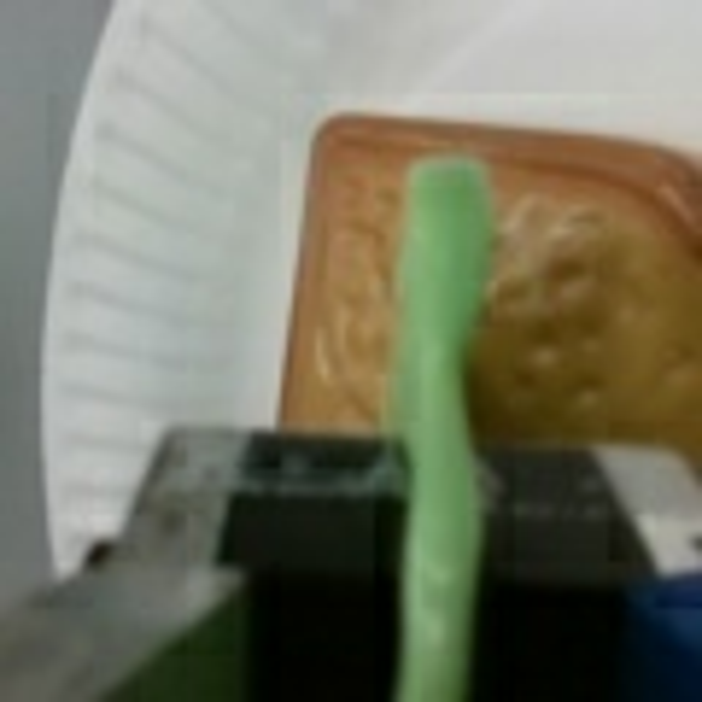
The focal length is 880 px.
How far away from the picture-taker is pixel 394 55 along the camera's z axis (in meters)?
0.120

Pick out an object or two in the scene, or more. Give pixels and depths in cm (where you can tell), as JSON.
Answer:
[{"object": "plate", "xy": [160, 266], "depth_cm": 14.6}, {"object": "toast", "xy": [500, 277], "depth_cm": 9.7}, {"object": "lettuce", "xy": [435, 383]}]

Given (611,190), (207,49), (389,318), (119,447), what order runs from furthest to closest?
(119,447) → (207,49) → (389,318) → (611,190)

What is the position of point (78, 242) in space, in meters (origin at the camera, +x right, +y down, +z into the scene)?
(-0.050, -0.023, 0.150)

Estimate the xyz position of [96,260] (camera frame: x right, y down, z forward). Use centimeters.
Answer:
(-4.7, -2.0, 14.9)

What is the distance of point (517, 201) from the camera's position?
95 millimetres

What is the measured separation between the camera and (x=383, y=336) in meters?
0.110

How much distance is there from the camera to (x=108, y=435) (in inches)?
6.16

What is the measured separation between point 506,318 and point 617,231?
0.015 metres

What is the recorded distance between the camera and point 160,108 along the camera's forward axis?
0.447 ft

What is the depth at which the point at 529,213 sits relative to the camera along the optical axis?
9.4 centimetres

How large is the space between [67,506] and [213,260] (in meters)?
0.055

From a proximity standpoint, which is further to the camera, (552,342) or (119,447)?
(119,447)

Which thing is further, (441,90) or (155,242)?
(155,242)

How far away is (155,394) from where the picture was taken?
15.2cm

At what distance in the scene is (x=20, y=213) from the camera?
0.679 feet

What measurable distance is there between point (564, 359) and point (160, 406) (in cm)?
8.3
